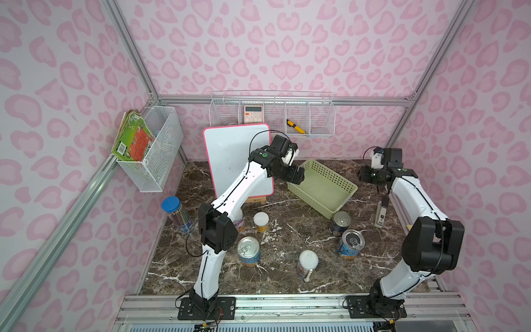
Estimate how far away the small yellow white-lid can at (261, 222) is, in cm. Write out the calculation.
Actual size ≈ 9.0 cm
Edge pixels: (261, 212), (261, 232)
Size in the image = 232 − 212 = 20 px
Focal length ≈ 210 px
Depth = focal length × actual size ÷ size in the image = 210 × 9.0 ÷ 20 = 94.5 cm
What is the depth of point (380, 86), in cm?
94.1
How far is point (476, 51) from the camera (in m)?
0.700
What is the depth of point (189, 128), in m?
1.112
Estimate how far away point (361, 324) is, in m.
0.720
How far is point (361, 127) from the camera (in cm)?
111.1
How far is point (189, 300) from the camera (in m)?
0.664
